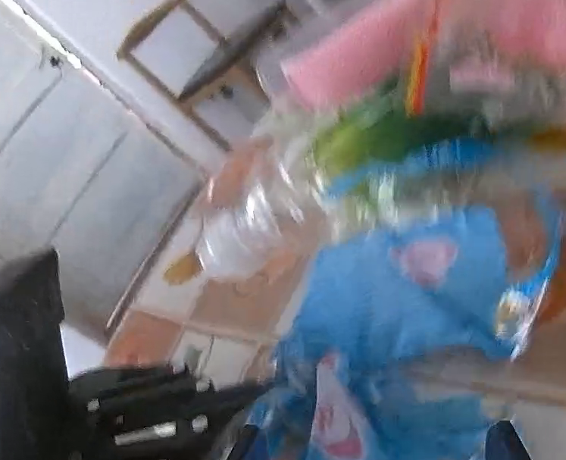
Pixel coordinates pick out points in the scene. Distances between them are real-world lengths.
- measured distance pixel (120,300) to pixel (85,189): 20 in.
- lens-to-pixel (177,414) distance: 7 in.
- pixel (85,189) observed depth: 73 in.
